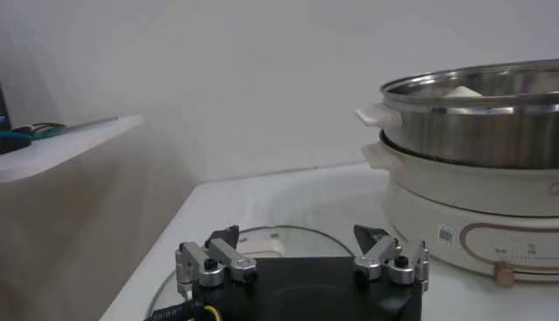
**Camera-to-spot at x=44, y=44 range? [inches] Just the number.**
25.7

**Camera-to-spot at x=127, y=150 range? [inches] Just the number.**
29.1

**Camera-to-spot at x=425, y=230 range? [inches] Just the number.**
14.7

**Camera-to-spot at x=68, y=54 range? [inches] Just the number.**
26.0

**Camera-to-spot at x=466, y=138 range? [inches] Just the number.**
11.6

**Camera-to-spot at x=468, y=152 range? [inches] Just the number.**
11.7

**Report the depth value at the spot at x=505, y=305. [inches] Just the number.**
12.1

